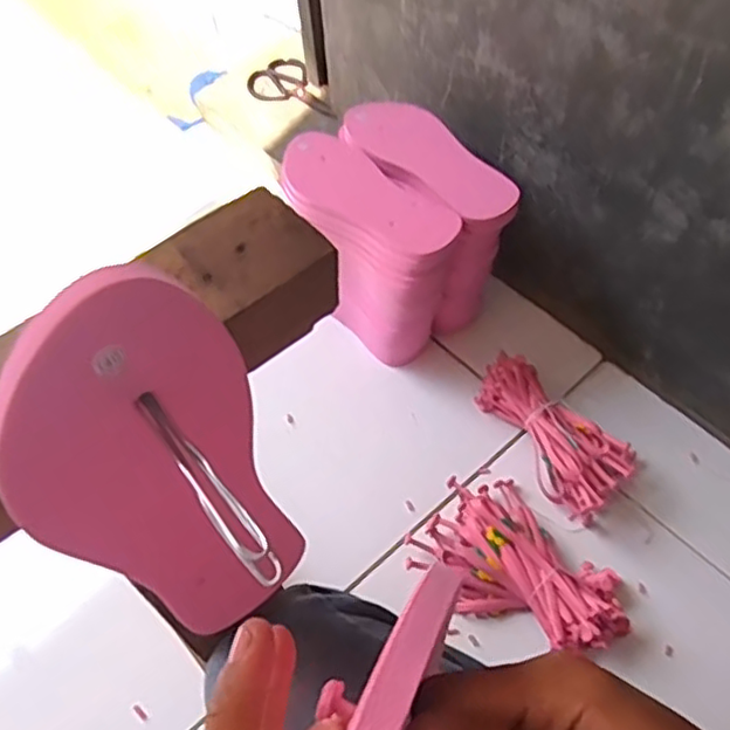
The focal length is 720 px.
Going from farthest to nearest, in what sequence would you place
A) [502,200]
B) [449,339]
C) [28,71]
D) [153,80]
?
[28,71], [153,80], [449,339], [502,200]

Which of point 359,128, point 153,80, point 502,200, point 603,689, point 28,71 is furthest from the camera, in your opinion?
point 28,71

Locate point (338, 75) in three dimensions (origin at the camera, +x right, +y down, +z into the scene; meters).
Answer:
(-0.038, -0.415, 1.027)

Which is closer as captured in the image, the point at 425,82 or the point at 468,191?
the point at 468,191

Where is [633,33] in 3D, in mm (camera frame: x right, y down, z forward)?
(238, -294, 635)

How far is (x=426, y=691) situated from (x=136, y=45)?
1743 millimetres

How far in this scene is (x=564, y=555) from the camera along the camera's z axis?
785 millimetres

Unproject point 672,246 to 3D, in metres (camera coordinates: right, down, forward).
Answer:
(0.314, -0.121, 0.732)

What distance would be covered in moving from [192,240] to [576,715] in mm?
226

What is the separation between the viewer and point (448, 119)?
2.921ft

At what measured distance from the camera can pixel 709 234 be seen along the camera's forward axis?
691 mm

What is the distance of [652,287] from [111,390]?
2.225ft

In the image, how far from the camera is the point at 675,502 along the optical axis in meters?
0.796

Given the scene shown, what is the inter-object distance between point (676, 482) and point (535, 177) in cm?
38.5

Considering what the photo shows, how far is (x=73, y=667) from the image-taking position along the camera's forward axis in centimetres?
81.6

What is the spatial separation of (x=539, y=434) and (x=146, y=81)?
118.2 cm

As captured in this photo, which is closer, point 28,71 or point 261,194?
point 261,194

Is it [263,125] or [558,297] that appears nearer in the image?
[558,297]

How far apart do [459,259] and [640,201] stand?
0.195 m

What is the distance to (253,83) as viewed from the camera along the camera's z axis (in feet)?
3.889

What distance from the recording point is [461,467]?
90.3 centimetres

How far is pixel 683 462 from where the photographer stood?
82.6 cm

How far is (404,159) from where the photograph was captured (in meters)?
0.812
